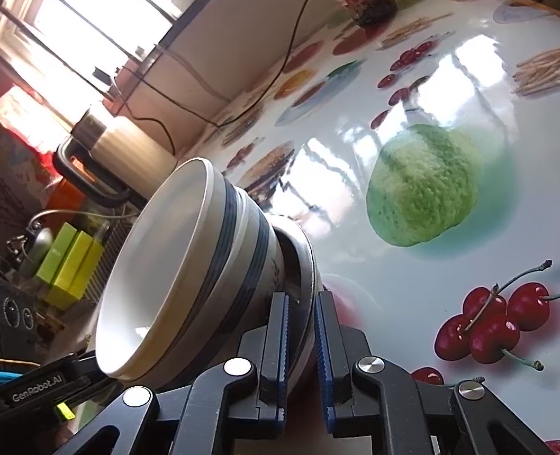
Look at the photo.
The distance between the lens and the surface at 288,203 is 25.6 centimetres.
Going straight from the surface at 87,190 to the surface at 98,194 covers 2.2 centimetres.
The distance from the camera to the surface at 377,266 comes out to 15.9 centimetres.
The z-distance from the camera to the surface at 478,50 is 18.1 centimetres.
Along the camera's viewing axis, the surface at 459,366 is 10.0 centimetres out.
